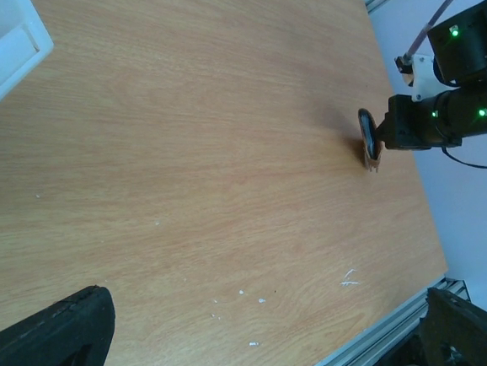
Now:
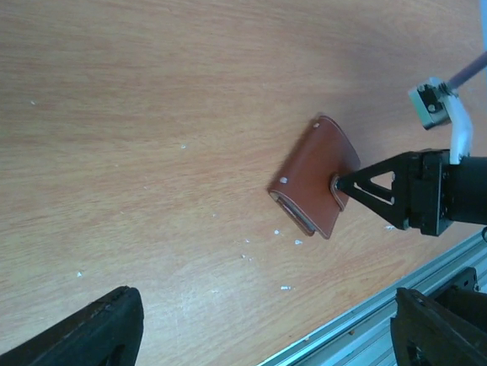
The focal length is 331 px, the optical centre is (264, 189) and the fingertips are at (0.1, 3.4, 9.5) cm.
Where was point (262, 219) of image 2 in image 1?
[227, 281]
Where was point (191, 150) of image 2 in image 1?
[164, 226]
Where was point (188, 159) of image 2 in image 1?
[161, 233]
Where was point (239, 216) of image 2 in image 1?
[207, 279]
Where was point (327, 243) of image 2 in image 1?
[288, 300]
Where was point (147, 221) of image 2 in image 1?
[128, 287]
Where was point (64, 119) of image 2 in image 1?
[61, 207]
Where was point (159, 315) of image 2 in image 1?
out of view
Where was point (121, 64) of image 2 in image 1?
[107, 162]
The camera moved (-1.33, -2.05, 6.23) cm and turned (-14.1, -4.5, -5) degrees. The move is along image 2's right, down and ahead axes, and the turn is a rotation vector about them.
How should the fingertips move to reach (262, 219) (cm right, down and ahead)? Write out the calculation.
Same point in image 1: (227, 281)
Lens distortion: small
With the camera's turn undone = (227, 281) rotated by (14.1, 4.5, 5) degrees = (250, 195)
Shift in y = 195 − 219 = -24 px
Pixels from centre = 195 − 189 = 6 px
Depth = (focal length × move down − pixels from centre × move ahead) / shift = (331 × (-2.05) − 6 × 6.23) / (-24) = (-678.55 − 37.38) / (-24) = -715.93 / (-24) = 29.8 cm
Right of the camera = (x − centre x) × depth / focal length = (262 − 264) × 29.8 / 331 = -0.2 cm
Down from the camera = (y − centre y) × depth / focal length = (219 − 189) × 29.8 / 331 = 2.7 cm
Offset = (right, down, depth) − fingertips = (-0.2, 2.7, 29.8) − (0.1, 3.4, 9.5) = (-0.3, -0.7, 20.3) cm
If I closed now, would that point be between the fingertips? no
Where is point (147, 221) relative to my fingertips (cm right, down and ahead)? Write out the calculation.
Same point in image 1: (128, 287)
Lens distortion: small
With the camera's turn undone = (128, 287) rotated by (14.1, 4.5, 5) degrees = (158, 191)
Shift in y = 191 − 221 = -30 px
Pixels from centre = 191 − 189 = 2 px
Depth = (focal length × move down − pixels from centre × move ahead) / shift = (331 × (-2.05) − 2 × 6.23) / (-30) = (-678.55 − 12.46) / (-30) = -691.01 / (-30) = 23.0 cm
Right of the camera = (x − centre x) × depth / focal length = (147 − 264) × 23.0 / 331 = -8.1 cm
Down from the camera = (y − centre y) × depth / focal length = (221 − 189) × 23.0 / 331 = 2.2 cm
Offset = (right, down, depth) − fingertips = (-8.1, 2.2, 23.0) − (0.1, 3.4, 9.5) = (-8.2, -1.2, 13.5) cm
If I closed now, would that point be between the fingertips? no
